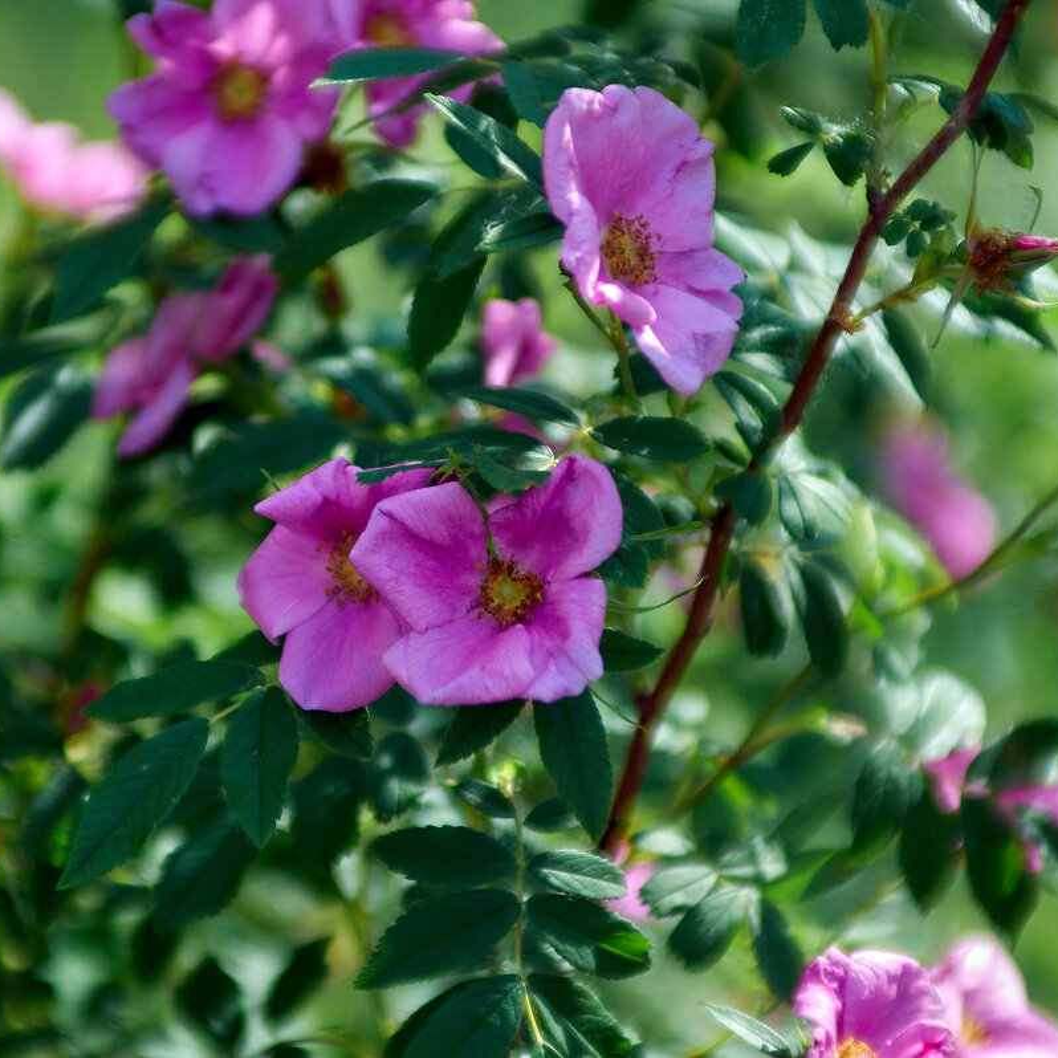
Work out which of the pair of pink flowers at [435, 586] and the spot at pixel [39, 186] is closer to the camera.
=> the pair of pink flowers at [435, 586]
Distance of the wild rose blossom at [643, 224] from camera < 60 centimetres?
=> yep
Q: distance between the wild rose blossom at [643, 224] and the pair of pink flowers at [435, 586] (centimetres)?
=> approximately 8.4 centimetres
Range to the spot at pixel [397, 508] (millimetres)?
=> approximately 374 millimetres
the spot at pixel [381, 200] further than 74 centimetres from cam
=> nope
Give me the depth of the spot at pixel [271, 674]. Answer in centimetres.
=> approximately 39.8 centimetres
